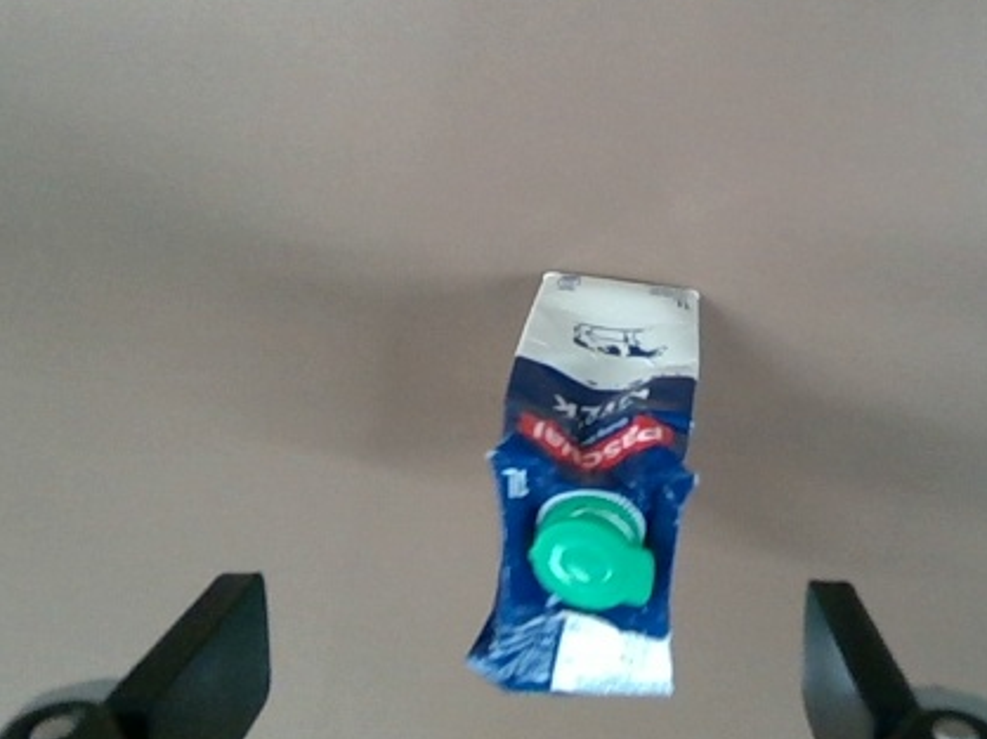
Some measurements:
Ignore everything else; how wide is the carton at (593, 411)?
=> Somewhere near 54 millimeters.
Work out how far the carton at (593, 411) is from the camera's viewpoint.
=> It's roughly 303 millimeters from the lens.
